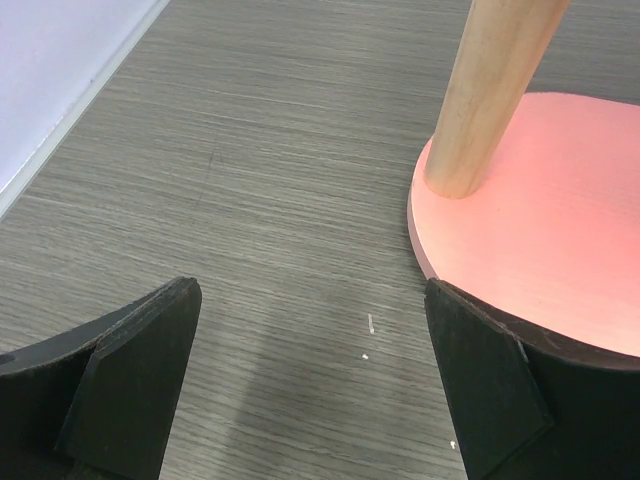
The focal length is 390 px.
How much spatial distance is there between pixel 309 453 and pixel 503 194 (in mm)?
164

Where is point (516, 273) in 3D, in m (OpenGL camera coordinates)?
(0.094, -0.015, -0.188)

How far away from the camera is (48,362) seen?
0.072m

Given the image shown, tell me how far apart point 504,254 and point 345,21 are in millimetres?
267

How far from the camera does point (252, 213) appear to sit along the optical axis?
247 millimetres

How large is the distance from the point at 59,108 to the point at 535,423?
41.6 cm

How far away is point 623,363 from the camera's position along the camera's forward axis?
0.233 ft

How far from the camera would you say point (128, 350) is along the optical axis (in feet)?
0.308

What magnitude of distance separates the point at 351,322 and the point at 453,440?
72 mm

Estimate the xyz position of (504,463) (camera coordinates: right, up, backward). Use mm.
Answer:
(42, -51, -89)

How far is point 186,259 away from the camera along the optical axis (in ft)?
0.764

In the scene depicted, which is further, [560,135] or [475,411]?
[560,135]

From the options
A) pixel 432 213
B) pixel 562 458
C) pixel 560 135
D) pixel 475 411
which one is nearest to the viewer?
pixel 562 458

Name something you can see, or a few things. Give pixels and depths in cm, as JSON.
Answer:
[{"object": "grey table", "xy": [250, 150], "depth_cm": 27.5}, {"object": "wooden post", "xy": [490, 90], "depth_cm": 15.3}]

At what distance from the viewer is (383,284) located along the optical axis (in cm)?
21.9

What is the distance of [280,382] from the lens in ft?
0.639

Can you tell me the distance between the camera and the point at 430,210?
208 mm

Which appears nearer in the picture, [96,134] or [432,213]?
[432,213]
